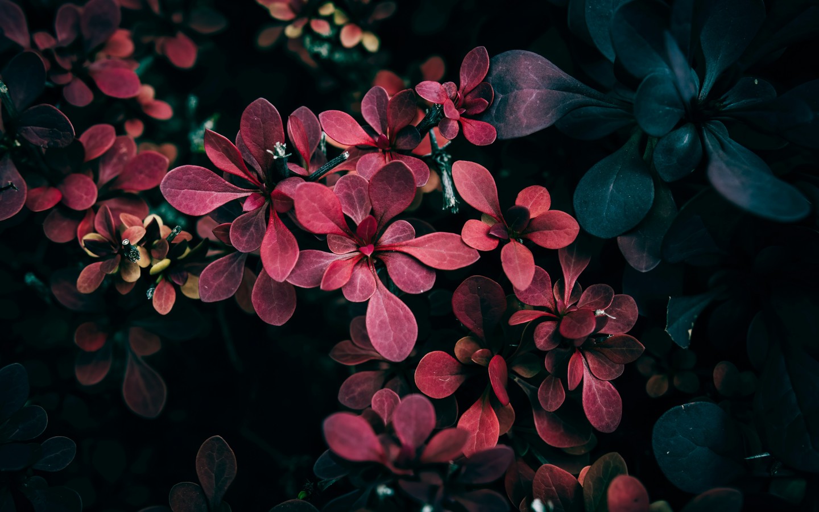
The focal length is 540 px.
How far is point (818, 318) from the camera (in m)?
0.139
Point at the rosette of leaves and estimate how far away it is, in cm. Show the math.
Position in the image: (374, 250)
Endpoints: (336, 182), (417, 335)
Apparent size = sqrt((417 - 336)**2 + (335 - 182)**2) = 173 px
Real size ~ 4.2 cm
Distance from the camera = focal length * real size / apparent size = 540 * 4.2 / 173 = 13.1 cm
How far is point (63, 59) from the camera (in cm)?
17.9
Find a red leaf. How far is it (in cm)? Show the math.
Position in the image: (198, 190)
Endpoints: (160, 186), (252, 193)
Apparent size = sqrt((252 - 160)**2 + (193 - 186)**2) = 92 px
Real size ~ 2.3 cm
Distance from the camera = focal length * real size / apparent size = 540 * 2.3 / 92 = 13.5 cm
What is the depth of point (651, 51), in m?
0.127
